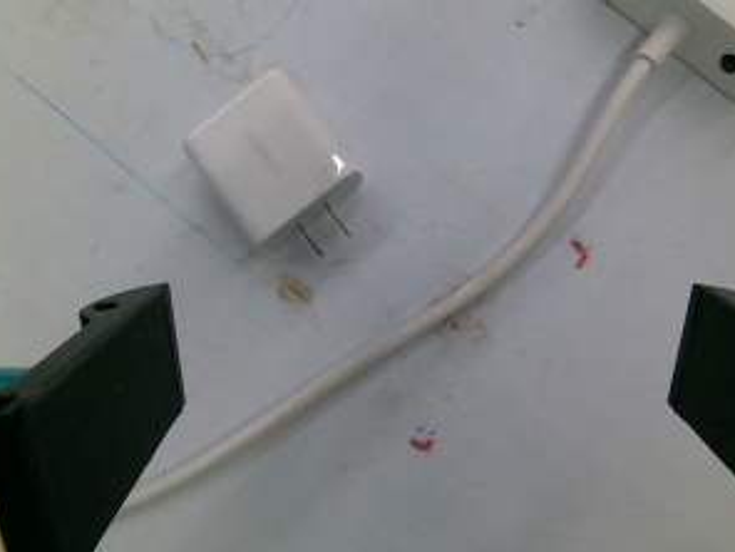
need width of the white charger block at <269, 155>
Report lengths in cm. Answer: 4.5 centimeters
